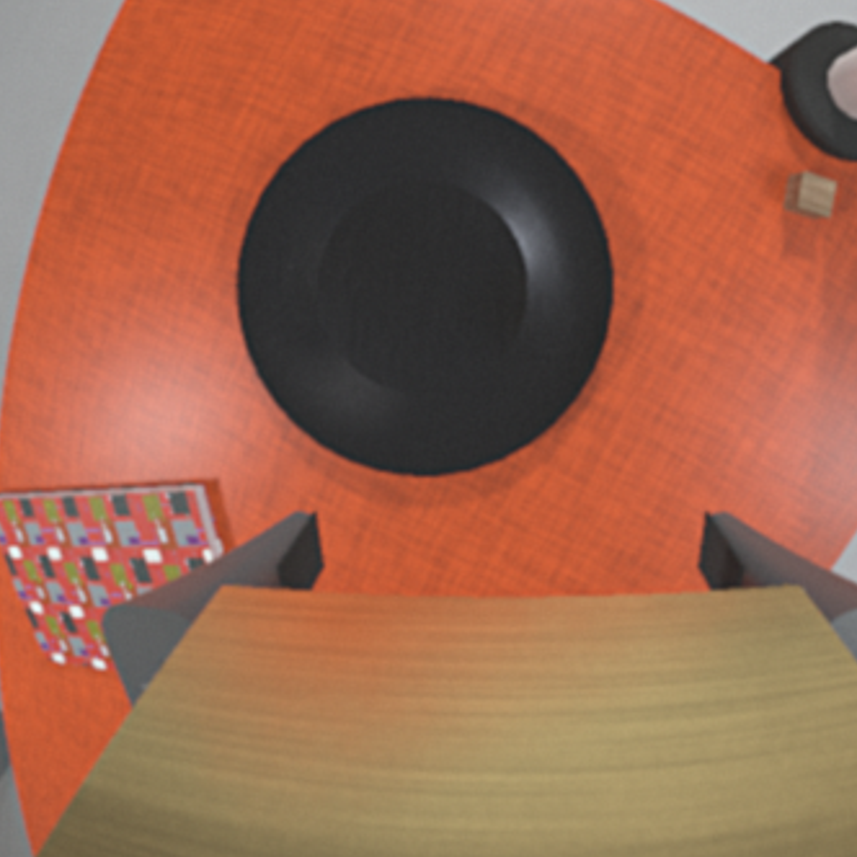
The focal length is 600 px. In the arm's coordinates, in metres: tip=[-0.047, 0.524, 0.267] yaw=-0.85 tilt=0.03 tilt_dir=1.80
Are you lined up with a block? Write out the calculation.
Block: at (809, 194)
Where the gripper would land: (521, 366)
Error right in the image ≈ 0.163 m
Error up in the image ≈ 0.108 m
Image right, in the arm's axes = (cos(yaw), sin(yaw)) = (cos(-0.85), sin(-0.85)) = (0.660, -0.751)
Image up, in the arm's axes = (-sin(yaw), cos(yaw)) = (0.751, 0.660)
Move = error right · image right + error up · image up = 0.163 · (0.660, -0.751) + 0.108 · (0.751, 0.660) = (0.189, -0.051) m
New position = tip + move = (-0.047, 0.524) + (0.189, -0.051) = (0.142, 0.473) m
Length of the move = √(0.189² + (-0.051)²) = 0.196 m
Lined up (within 0.02 m)? 0.196 ≥ 0.02, so no
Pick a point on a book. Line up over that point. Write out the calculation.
Book: at (96, 556)
Where the gripper would land: (521, 366)
Error right in the image ≈ -0.326 m
Error up in the image ≈ -0.137 m
Image right, in the arm's axes = (cos(yaw), sin(yaw)) = (cos(-0.85), sin(-0.85)) = (0.660, -0.751)
Image up, in the arm's axes = (-sin(yaw), cos(yaw)) = (0.751, 0.660)
Move = error right · image right + error up · image up = -0.326 · (0.660, -0.751) + (-0.137) · (0.751, 0.660) = (-0.318, 0.154) m
New position = tip + move = (-0.047, 0.524) + (-0.318, 0.154) = (-0.365, 0.678) m
Length of the move = √((-0.318)² + 0.154²) = 0.353 m
Lined up to begin with (within 0.02 m)? 0.353 ≥ 0.02, so no
